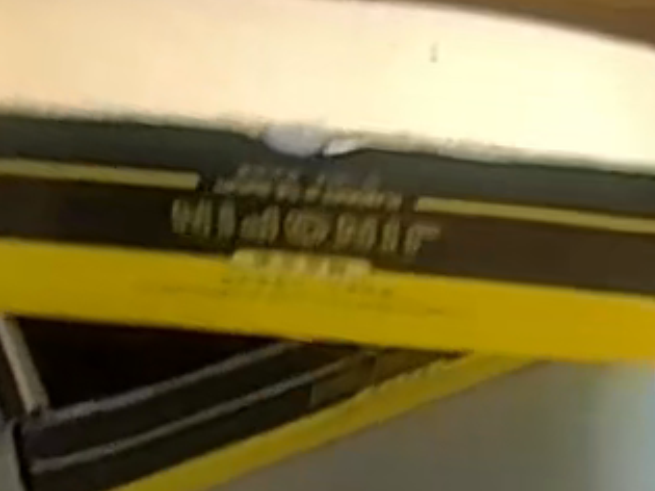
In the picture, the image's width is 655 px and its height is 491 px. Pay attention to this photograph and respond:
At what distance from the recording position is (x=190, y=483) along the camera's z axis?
1.693ft

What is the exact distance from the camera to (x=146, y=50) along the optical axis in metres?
0.545

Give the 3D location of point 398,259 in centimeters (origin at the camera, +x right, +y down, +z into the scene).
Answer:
(2.4, 0.4, 42.6)

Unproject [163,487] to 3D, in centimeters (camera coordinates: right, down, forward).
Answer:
(-6.5, 9.6, 51.1)

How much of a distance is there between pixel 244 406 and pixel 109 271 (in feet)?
0.284

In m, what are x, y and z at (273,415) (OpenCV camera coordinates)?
(-0.021, 0.067, 0.508)

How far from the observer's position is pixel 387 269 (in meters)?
0.431

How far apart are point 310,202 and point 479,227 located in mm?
56

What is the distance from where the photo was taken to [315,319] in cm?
45.1

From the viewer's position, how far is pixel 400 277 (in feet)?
1.435

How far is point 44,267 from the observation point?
451 millimetres

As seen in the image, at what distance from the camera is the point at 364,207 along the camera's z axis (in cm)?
40.7

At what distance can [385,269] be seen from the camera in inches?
17.01

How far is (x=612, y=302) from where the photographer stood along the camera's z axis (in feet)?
1.466

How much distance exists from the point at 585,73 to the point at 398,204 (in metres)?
0.189
